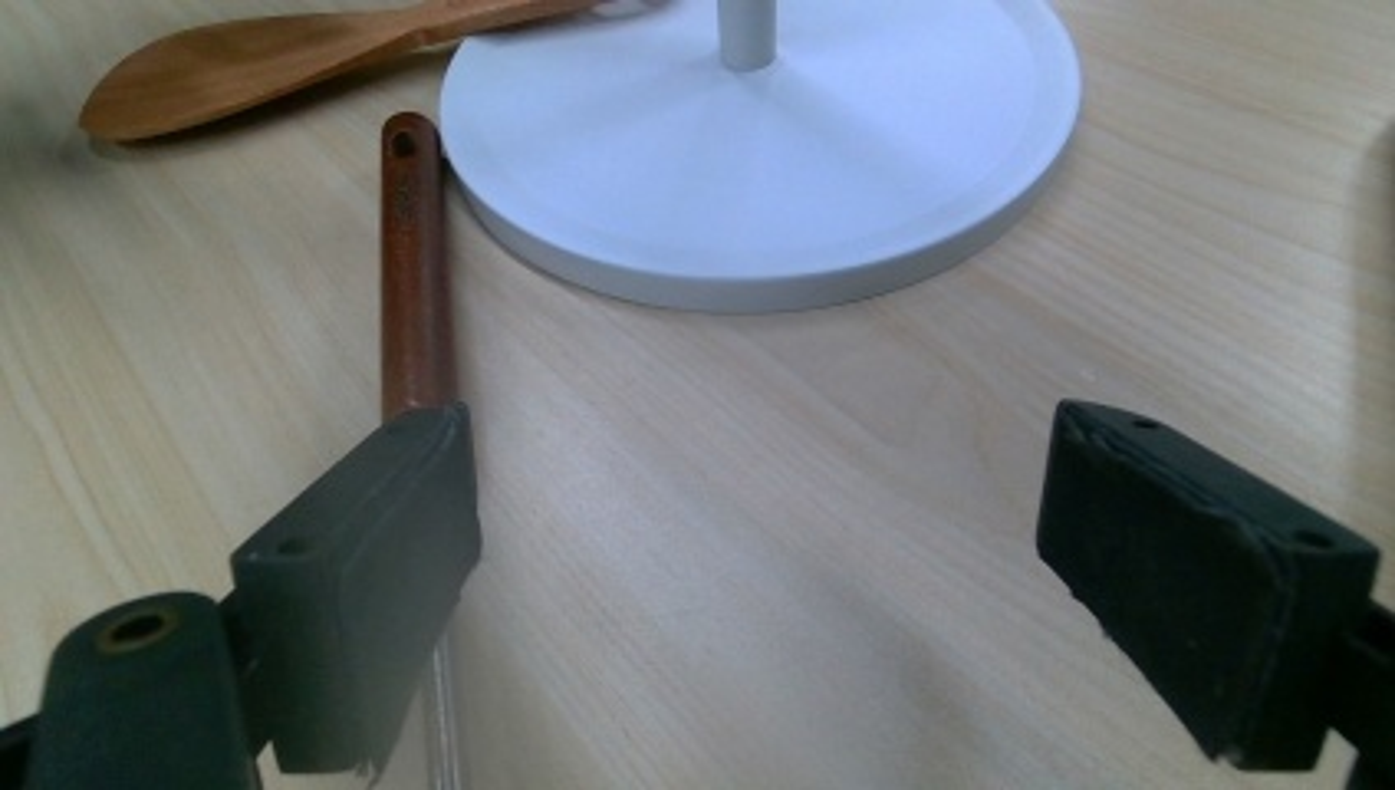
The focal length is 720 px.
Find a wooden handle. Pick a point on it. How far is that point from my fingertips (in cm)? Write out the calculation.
Where the fingertips would meet: at (753, 435), depth ≈ 11.2 cm
Wooden handle: at (419, 340), depth ≈ 17.5 cm
Forward = object depth − fingertip depth = 17.5 − 11.2 = 6.3 cm
Right of the fingertips ≈ -7.7 cm
Down from the fingertips ≈ -2.0 cm
Distance = √(forward² + right² + down²) = √(6.3² + (-7.7)² + (-2.0)²) = 10.1 cm
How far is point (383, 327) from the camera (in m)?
0.18
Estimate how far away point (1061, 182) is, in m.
0.21
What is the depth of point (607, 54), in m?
0.25
